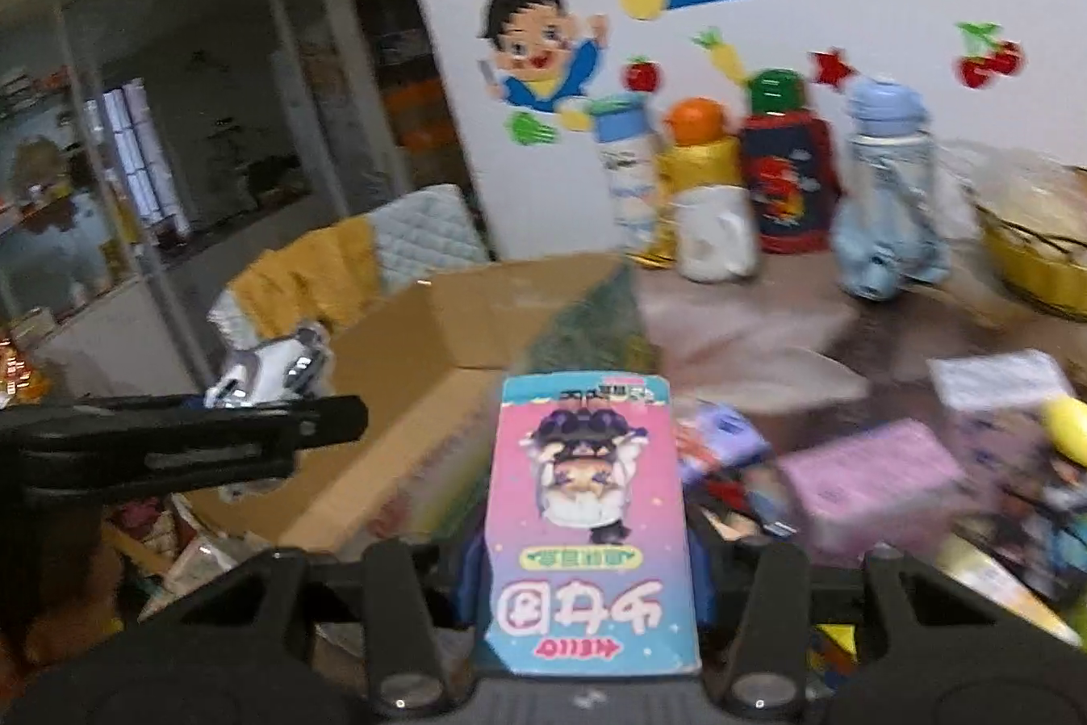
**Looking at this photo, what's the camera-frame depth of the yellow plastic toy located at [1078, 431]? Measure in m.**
Approximately 0.197 meters

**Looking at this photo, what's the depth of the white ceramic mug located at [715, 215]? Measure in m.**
Approximately 0.576 meters

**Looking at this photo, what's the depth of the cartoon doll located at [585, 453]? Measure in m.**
Approximately 0.124 meters

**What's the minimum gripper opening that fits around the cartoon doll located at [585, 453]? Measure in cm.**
Approximately 2.1 centimeters

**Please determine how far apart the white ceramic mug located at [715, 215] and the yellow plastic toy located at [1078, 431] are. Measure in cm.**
Approximately 42.9 centimeters

